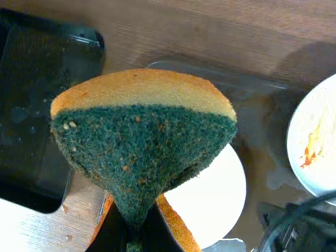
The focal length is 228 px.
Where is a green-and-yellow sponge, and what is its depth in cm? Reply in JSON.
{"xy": [143, 133], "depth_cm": 6.6}
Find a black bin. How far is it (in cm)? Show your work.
Pixel: (17, 112)
Edge pixels: (4, 198), (50, 20)
Apparent size = √((50 − 4)² + (198 − 20)²) = 184 px
Actual size ≈ 27.6 cm
Distance = focal length × actual size ÷ apparent size = 228 × 27.6 ÷ 184 = 34.2 cm
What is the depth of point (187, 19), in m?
0.343
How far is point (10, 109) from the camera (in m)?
0.369
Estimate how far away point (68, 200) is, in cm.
36.3
